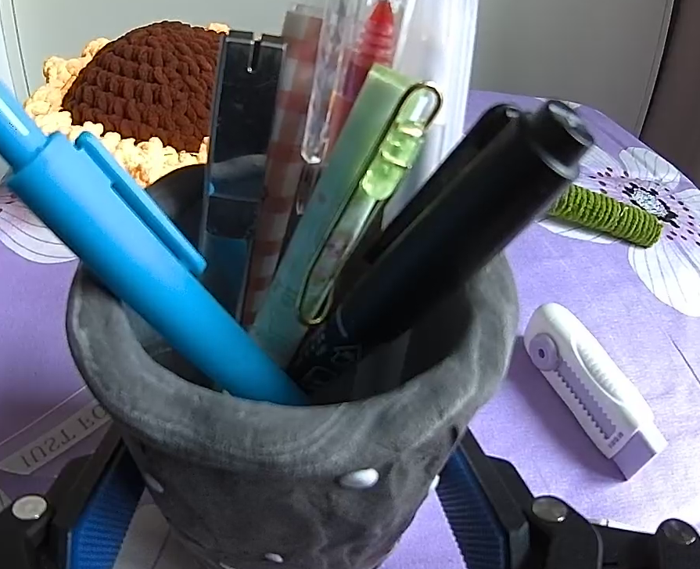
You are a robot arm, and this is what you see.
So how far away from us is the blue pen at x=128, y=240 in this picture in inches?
2.3 inches
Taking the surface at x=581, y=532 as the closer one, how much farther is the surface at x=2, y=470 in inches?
2.2 inches
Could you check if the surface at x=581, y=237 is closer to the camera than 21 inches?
yes
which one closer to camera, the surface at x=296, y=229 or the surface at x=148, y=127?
the surface at x=296, y=229
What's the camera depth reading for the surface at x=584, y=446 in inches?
6.4 inches
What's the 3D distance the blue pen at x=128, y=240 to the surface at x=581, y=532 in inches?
3.4 inches
